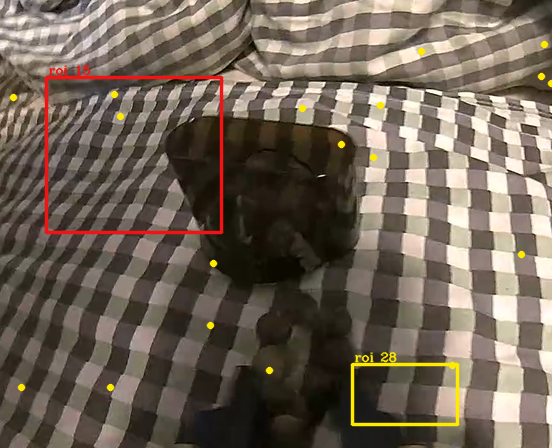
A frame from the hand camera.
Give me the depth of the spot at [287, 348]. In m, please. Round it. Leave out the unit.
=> 0.12
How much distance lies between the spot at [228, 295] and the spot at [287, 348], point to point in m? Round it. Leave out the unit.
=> 0.04
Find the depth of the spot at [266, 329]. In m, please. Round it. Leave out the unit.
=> 0.13
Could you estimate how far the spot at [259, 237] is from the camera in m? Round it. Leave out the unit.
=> 0.14
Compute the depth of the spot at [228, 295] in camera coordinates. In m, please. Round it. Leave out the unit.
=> 0.15
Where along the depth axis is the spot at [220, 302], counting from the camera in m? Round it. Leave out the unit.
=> 0.15
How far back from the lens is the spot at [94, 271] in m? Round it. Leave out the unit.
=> 0.17
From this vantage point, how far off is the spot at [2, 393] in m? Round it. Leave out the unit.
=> 0.13
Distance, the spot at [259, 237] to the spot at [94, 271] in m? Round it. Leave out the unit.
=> 0.08
